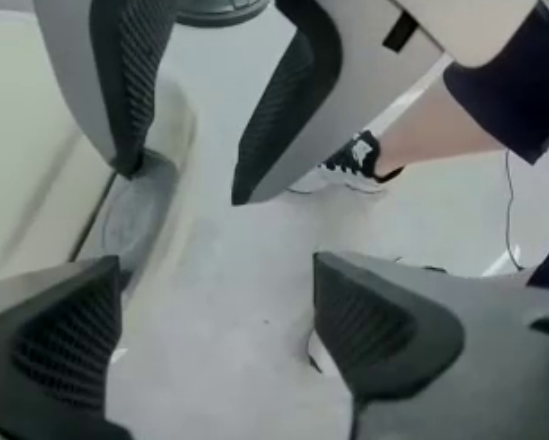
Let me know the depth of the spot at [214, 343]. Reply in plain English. From where the picture was taken, the spot at [214, 343] is about 0.484 metres away.
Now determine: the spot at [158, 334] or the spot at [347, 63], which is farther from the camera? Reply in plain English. Out of the spot at [158, 334] and the spot at [347, 63], the one further from the camera is the spot at [158, 334].
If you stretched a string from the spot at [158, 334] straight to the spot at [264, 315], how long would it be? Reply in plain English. Taking depth into account, the spot at [158, 334] and the spot at [264, 315] are 0.188 metres apart.
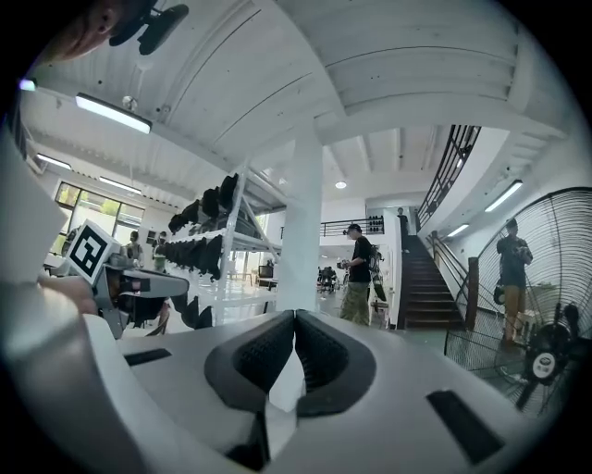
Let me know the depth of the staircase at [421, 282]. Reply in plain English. From where the picture was taken, the staircase at [421, 282] is about 2.589 metres away.
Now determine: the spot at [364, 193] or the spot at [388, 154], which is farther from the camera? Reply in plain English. Out of the spot at [364, 193] and the spot at [388, 154], the one further from the camera is the spot at [364, 193].
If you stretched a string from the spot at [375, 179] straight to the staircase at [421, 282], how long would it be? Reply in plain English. Taking depth into account, the spot at [375, 179] and the staircase at [421, 282] are 5.205 metres apart.
